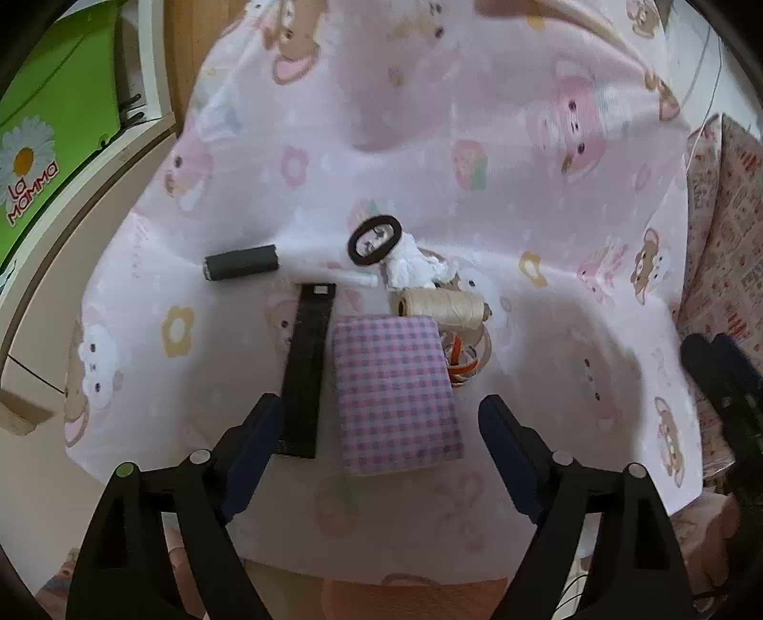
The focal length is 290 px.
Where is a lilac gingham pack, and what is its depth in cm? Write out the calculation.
Position in the image: (395, 403)
Endpoints: (336, 398), (452, 388)
Apparent size = √((452 − 336)² + (398 − 388)²) = 116 px
Physical size ≈ 5.1 cm
Depth = focal length × physical size ÷ apparent size = 290 × 5.1 ÷ 116 = 12.8 cm
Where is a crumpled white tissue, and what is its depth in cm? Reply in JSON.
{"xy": [412, 267], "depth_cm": 17.6}
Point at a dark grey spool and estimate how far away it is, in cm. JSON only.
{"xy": [241, 263], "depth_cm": 16.8}
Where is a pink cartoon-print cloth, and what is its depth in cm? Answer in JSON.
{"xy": [428, 119], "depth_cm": 14.5}
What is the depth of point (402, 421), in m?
0.116
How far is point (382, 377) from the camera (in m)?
0.124
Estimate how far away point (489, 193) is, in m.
0.169
